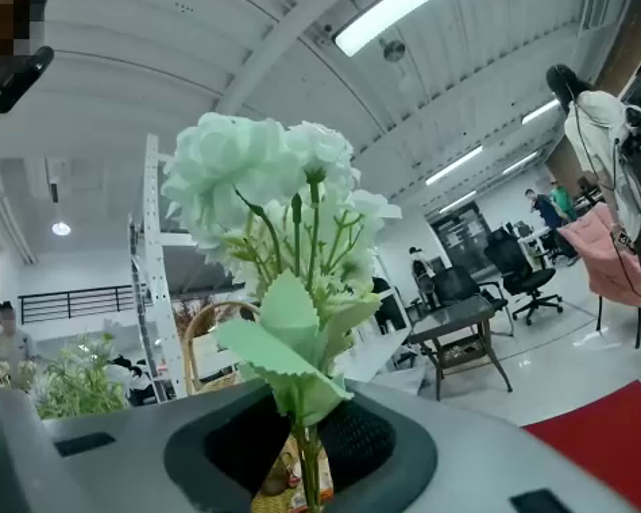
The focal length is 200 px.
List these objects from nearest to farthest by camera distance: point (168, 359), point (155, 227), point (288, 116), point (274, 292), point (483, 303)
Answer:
point (274, 292), point (168, 359), point (155, 227), point (483, 303), point (288, 116)

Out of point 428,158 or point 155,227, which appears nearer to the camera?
point 155,227

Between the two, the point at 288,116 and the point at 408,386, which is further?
the point at 288,116

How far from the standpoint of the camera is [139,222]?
36.56 inches

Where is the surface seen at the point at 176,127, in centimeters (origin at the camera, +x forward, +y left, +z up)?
(143.3, 125.1, 118.8)

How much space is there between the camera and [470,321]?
44.84 inches

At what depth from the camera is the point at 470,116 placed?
261.0cm

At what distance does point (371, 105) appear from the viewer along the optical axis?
2.10 metres

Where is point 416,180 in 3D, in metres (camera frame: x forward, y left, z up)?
(4.110, -2.046, 1.654)

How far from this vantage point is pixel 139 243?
0.96 metres

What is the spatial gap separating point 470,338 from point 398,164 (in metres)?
2.97

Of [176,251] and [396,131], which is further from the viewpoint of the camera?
[396,131]

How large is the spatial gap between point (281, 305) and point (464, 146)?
16.137ft

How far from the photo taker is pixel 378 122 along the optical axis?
237.2 centimetres

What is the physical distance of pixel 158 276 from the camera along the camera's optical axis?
1.643ft

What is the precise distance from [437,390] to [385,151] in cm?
310.4

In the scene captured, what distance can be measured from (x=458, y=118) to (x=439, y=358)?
11.204 feet

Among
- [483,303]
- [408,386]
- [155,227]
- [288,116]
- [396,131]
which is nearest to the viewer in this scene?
[155,227]

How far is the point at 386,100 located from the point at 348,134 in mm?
610

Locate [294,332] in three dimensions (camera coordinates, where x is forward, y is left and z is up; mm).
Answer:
(88, 12, -35)

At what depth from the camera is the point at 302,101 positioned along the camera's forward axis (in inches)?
70.33

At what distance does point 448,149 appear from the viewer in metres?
3.36

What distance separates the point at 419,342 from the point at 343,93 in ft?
7.85
